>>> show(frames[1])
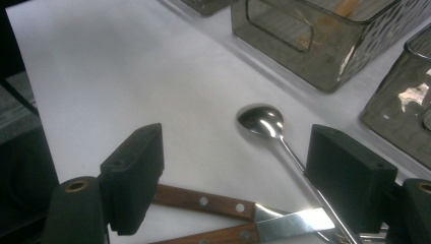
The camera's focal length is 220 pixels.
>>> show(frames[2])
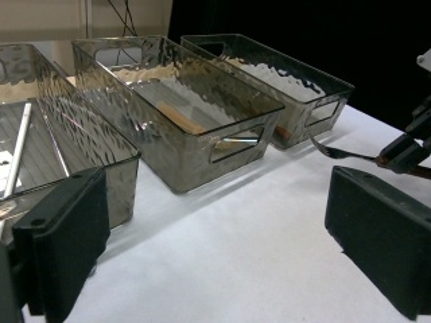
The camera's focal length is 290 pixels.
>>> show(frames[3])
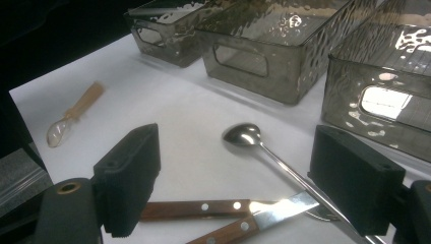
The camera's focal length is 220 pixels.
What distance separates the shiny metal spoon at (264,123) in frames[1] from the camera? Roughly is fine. In camera coordinates, the shiny metal spoon at (264,123) in frames[1] has a depth of 0.19 m.
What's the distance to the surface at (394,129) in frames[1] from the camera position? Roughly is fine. Along the camera's viewing axis, the surface at (394,129) in frames[1] is 0.17 m out.
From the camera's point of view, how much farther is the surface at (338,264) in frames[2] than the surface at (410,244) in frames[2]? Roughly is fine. The depth gap between the surface at (410,244) in frames[2] and the farther surface at (338,264) in frames[2] is 0.21 m.
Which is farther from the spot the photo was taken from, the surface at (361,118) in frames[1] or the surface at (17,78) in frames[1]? Between the surface at (361,118) in frames[1] and the surface at (17,78) in frames[1], the greater distance from the camera belongs to the surface at (17,78) in frames[1].
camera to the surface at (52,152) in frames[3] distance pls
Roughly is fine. The distance from the camera to the surface at (52,152) in frames[3] is 0.29 m.
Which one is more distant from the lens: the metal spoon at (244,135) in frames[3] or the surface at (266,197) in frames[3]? Comparing the surface at (266,197) in frames[3] and the metal spoon at (244,135) in frames[3], the more distant object is the metal spoon at (244,135) in frames[3].
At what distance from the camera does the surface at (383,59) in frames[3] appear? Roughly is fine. The z-distance from the camera to the surface at (383,59) in frames[3] is 0.29 m.
